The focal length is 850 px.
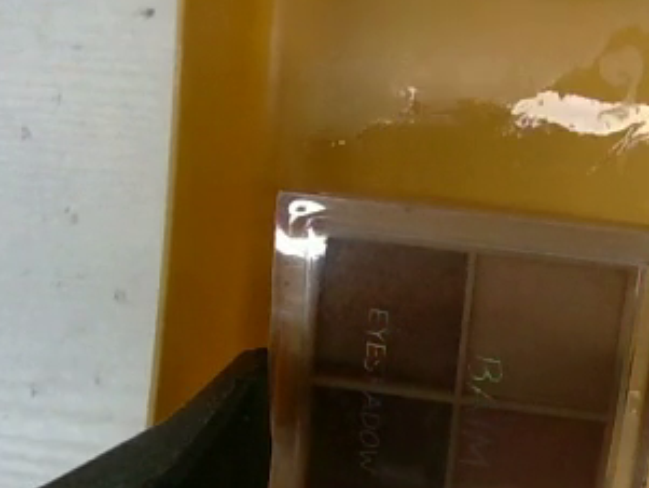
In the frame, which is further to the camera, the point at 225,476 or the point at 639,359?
the point at 639,359

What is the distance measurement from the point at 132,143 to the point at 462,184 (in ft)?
0.239

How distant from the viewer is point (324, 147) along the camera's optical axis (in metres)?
0.189

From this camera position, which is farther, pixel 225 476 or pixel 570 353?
pixel 570 353

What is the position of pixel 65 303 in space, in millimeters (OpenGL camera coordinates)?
(-56, -13, -201)

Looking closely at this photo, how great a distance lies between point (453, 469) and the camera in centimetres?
14.5

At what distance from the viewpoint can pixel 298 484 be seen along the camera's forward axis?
5.95 inches

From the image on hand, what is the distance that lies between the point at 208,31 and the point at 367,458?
77 mm

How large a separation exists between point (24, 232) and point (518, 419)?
11.9 cm

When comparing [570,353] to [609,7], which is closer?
[570,353]

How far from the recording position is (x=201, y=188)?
0.149 m

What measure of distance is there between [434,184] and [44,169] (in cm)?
8.6

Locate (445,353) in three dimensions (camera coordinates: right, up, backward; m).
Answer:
(0.020, -0.018, -0.141)

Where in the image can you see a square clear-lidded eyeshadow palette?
(466, 391)

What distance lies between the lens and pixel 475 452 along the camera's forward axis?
14.3 cm

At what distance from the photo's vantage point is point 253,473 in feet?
0.414

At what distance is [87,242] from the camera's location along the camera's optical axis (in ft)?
0.652

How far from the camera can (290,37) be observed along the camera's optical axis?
0.614 ft
